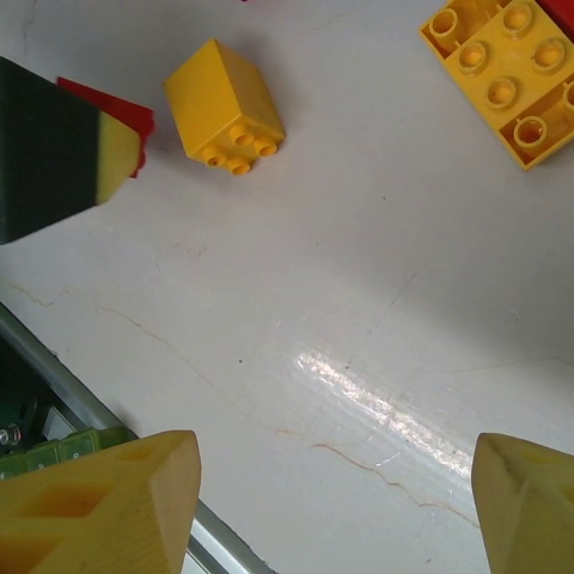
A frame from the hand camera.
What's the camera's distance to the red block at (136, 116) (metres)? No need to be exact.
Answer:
0.20 m
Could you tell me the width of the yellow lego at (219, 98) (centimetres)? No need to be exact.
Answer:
4 cm
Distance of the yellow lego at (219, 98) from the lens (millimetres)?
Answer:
186 mm
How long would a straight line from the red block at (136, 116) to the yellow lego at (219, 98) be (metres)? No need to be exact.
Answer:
0.04 m
